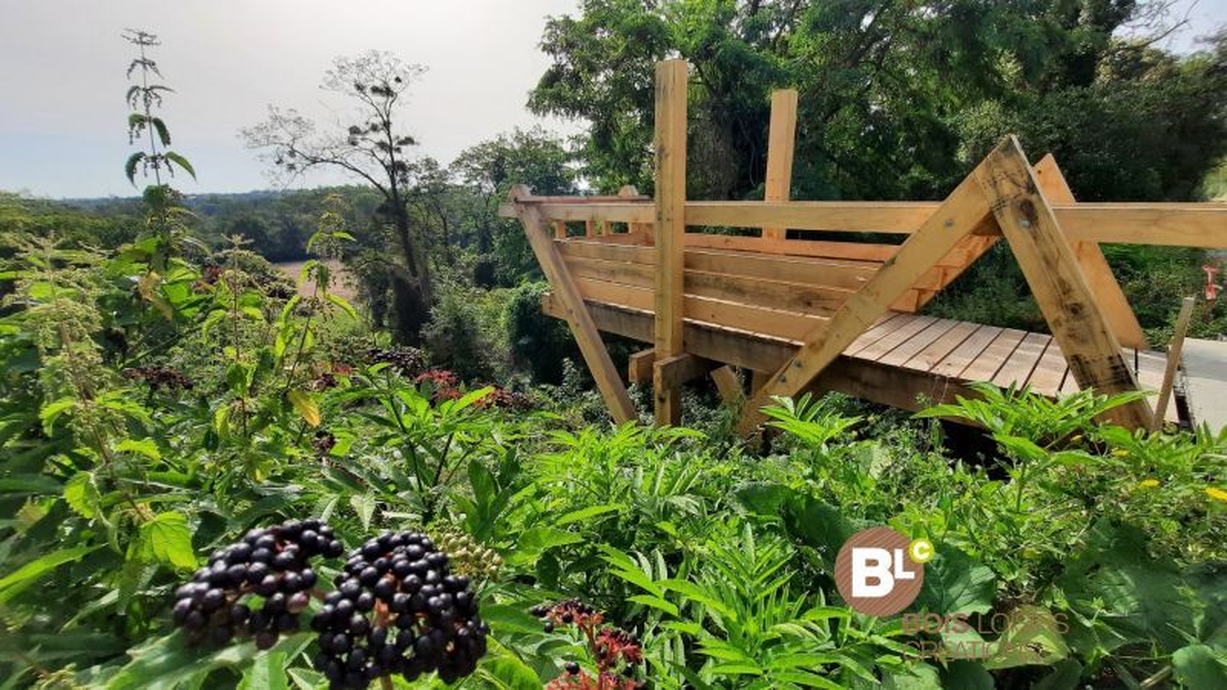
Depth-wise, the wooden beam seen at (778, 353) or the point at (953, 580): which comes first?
The point at (953, 580).
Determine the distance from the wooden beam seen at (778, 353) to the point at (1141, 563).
3.08 metres.
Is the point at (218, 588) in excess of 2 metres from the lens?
No.
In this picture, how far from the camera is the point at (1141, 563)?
2.06 metres.
